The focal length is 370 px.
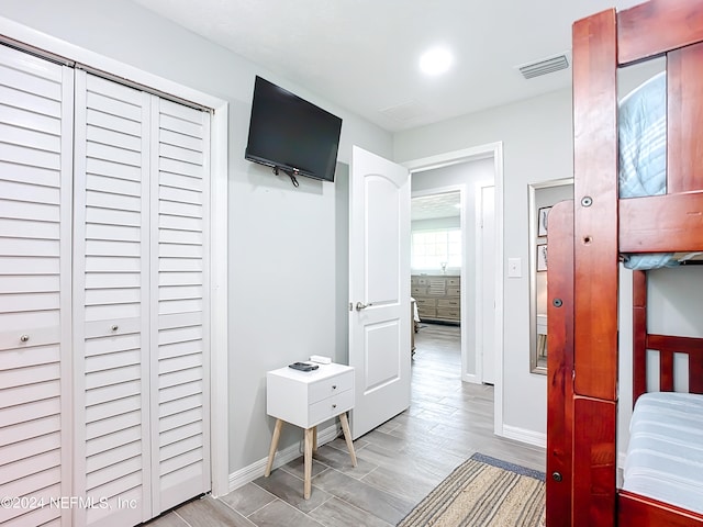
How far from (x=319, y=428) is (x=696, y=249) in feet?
7.72

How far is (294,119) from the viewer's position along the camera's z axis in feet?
7.34

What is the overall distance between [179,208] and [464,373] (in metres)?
3.41

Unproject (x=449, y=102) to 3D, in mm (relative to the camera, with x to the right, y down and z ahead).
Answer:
(722, -1181, 2719)

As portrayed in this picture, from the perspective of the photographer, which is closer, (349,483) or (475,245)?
(349,483)

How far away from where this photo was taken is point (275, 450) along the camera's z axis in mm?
2162

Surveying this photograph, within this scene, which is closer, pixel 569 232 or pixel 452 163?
pixel 569 232

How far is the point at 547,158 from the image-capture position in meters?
2.57

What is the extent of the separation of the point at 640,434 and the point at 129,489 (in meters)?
2.11

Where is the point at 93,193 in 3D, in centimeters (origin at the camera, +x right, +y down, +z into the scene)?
(-111, -30, 160)

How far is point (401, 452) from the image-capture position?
95.7 inches

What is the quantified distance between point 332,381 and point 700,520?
65.6 inches

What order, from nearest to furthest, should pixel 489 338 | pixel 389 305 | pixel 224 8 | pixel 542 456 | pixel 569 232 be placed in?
1. pixel 569 232
2. pixel 224 8
3. pixel 542 456
4. pixel 389 305
5. pixel 489 338

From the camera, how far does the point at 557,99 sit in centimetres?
253

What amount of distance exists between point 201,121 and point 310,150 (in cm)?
67

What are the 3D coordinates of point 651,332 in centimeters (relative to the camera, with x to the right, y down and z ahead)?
(174, 40, 214)

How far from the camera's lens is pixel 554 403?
911 mm

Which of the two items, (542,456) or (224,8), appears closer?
(224,8)

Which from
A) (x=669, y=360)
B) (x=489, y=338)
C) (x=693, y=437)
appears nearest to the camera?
(x=693, y=437)

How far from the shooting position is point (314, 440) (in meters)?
2.40

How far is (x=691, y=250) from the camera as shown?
691mm

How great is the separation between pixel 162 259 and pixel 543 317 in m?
2.49

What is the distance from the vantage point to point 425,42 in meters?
1.98
